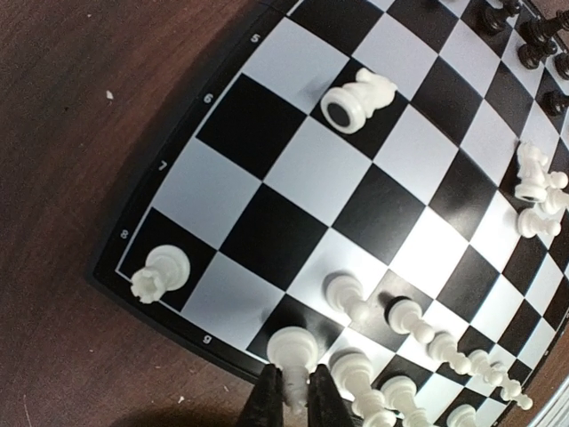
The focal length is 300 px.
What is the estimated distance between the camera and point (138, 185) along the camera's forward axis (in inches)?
4.19

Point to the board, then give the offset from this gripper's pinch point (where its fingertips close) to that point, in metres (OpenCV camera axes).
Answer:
(223, 134), offset (-0.027, -0.086, 0.016)

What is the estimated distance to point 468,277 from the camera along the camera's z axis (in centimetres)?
12.8

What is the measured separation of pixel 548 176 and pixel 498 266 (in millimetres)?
55

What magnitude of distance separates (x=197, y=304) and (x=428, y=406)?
138 millimetres

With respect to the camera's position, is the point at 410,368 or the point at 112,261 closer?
the point at 112,261

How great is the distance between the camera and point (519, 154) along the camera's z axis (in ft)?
0.399

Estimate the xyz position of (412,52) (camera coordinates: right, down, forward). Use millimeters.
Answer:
(53, -76, 113)

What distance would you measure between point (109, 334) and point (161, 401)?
0.156 ft

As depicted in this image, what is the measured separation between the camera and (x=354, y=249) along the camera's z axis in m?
0.119

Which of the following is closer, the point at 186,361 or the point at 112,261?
the point at 112,261

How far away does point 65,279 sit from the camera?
122 millimetres

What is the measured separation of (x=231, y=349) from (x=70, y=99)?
14.2 cm

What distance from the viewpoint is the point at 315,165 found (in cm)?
11.4

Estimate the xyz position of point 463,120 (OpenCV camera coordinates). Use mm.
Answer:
(79, -47, 119)

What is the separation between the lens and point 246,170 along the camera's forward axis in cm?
11.1

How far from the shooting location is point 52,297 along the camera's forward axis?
0.122m
